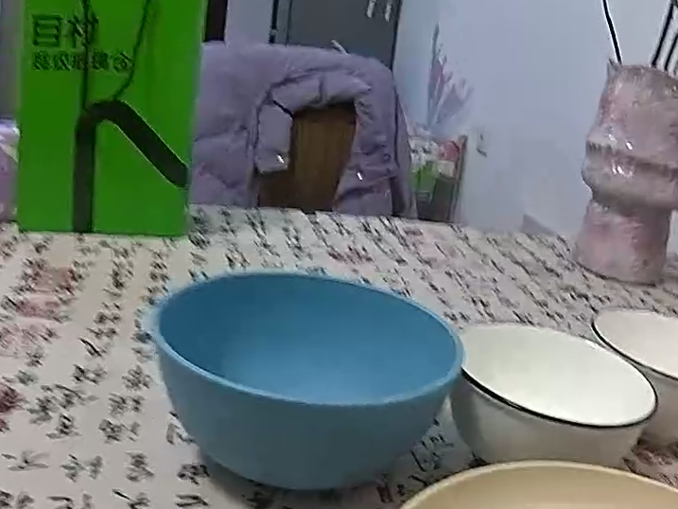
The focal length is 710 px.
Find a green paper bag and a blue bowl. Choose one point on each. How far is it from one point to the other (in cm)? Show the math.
Green paper bag: at (111, 54), depth ≈ 61.3 cm
Blue bowl: at (337, 375), depth ≈ 40.2 cm
Gap across the image ≈ 35.2 cm
Depth gap = 61.3 - 40.2 = 21.1 cm
Distance = √(gap across the image² + depth gap²) = √(35.2² + 21.1²) = 41.0 cm
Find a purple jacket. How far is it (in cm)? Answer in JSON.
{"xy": [252, 88], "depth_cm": 130.7}
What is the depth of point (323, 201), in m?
1.362
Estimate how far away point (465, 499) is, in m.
0.277
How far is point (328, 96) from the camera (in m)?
1.313
